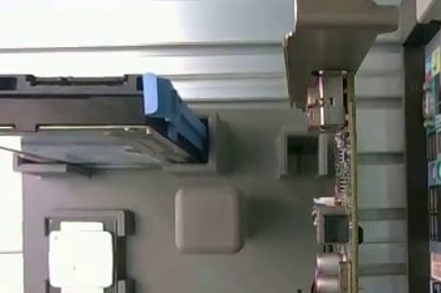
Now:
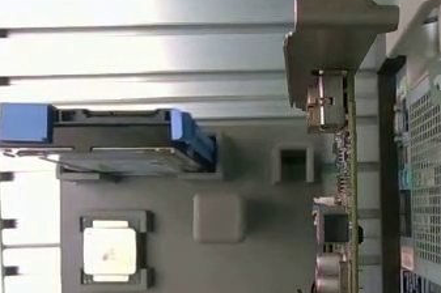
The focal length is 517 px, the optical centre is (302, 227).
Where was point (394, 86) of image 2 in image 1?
[423, 61]
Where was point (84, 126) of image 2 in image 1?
[28, 97]
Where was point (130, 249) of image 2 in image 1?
[105, 256]
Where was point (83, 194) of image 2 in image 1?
[49, 190]
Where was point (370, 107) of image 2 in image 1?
[393, 87]
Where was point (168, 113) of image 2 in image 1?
[139, 79]
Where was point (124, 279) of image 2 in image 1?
[99, 292]
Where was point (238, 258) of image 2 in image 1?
[236, 267]
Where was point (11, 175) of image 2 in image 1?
out of view
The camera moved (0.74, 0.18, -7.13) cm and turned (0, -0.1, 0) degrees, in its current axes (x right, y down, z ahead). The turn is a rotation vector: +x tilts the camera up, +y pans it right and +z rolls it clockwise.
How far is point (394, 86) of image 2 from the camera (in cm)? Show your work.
Same point in image 1: (423, 61)
Lens distortion: small
Without the rotation = (423, 61) rotated by (0, 0.1, 0) degrees = (424, 61)
Disparity in x = 424 − 394 = 30 px
Pixels from centre = 424 − 302 = 122 px
Depth = (focal length × move right − pixels from centre × move ahead) ÷ disparity = (517 × 0.74 − 122 × (-7.13)) ÷ 30 = (382.58 − (-869.86)) ÷ 30 = 1252.44 ÷ 30 = 41.7 cm
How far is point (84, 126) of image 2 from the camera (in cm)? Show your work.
Same point in image 1: (28, 97)
Lens distortion: small
Without the rotation = (28, 97) rotated by (0, 0.1, 0) degrees = (29, 97)
Disparity in x = 29 − 84 = -55 px
Pixels from centre = 29 − 302 = -273 px
Depth = (focal length × move right − pixels from centre × move ahead) ÷ disparity = (517 × 0.74 − (-273) × (-7.13)) ÷ (-55) = (382.58 − 1946.49) ÷ (-55) = -1563.91 ÷ (-55) = 28.4 cm
